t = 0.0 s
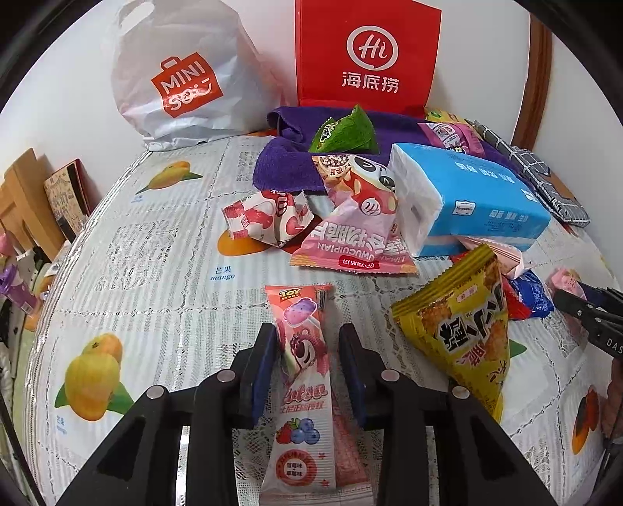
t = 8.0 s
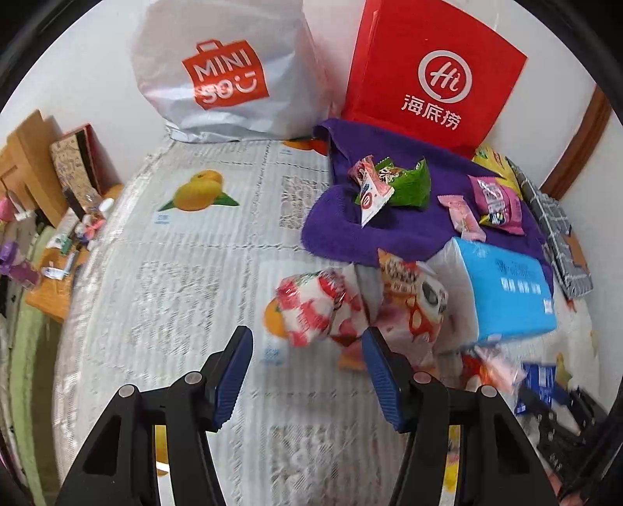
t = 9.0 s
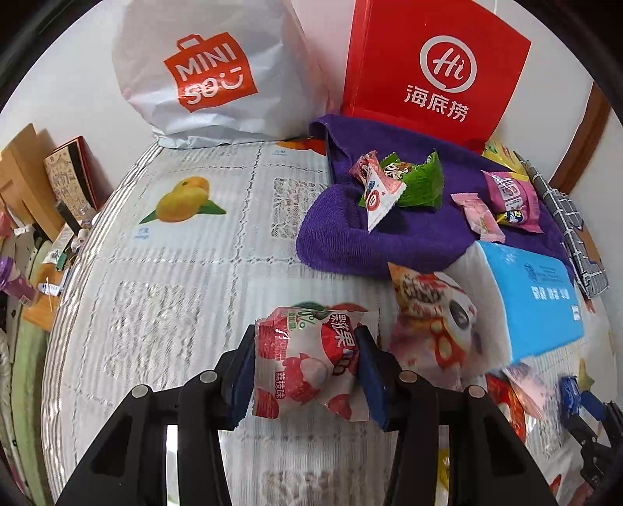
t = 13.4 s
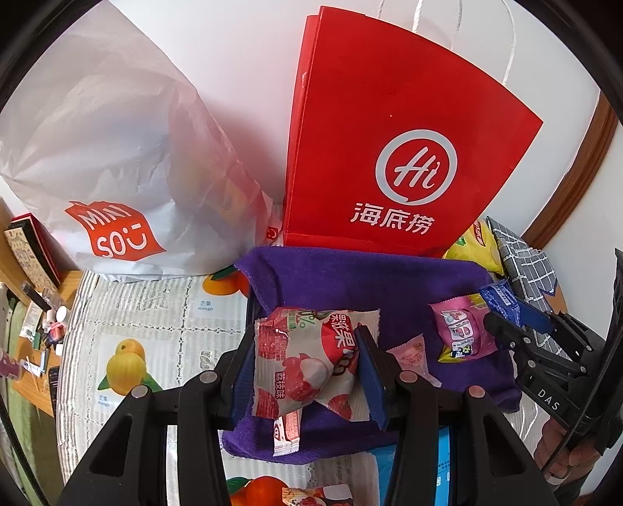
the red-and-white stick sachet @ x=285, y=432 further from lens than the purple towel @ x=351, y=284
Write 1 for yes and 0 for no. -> 0
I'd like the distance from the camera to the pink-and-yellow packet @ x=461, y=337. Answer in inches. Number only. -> 8.6
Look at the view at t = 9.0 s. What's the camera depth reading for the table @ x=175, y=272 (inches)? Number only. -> 6.4
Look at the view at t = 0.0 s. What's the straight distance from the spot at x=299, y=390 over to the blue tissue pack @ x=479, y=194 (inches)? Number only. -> 6.3
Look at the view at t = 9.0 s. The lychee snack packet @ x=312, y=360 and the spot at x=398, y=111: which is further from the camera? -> spot at x=398, y=111
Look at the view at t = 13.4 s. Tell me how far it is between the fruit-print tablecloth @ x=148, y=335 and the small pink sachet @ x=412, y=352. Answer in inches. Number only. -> 11.2
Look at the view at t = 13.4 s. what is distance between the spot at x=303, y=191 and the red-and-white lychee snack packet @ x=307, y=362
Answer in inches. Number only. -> 6.3
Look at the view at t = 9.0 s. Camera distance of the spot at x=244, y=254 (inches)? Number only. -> 6.9
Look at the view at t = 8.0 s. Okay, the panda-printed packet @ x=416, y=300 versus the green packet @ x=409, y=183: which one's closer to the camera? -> panda-printed packet
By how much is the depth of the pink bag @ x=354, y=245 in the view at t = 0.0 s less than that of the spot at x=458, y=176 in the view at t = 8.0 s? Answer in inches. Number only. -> 6.9
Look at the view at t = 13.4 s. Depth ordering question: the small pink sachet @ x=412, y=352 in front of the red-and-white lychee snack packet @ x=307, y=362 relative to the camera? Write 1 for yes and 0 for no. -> 0
